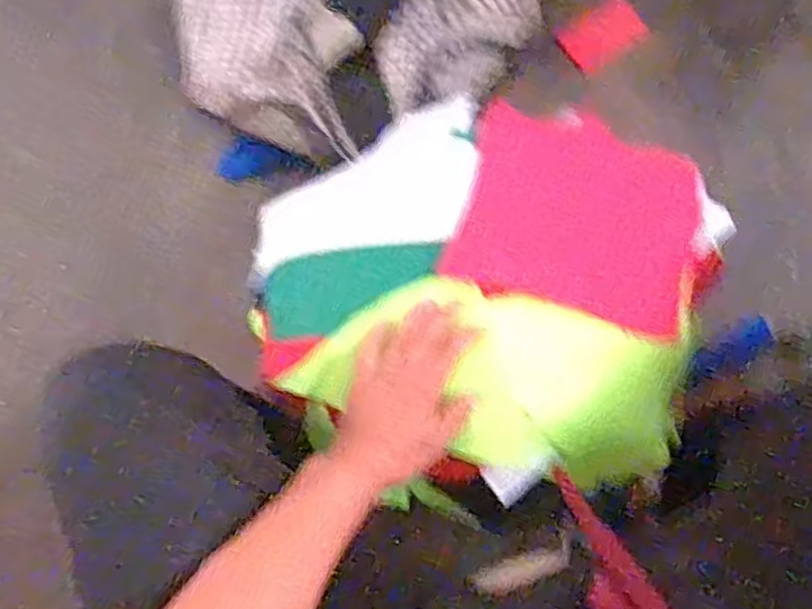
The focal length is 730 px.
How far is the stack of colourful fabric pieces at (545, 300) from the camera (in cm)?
64.8
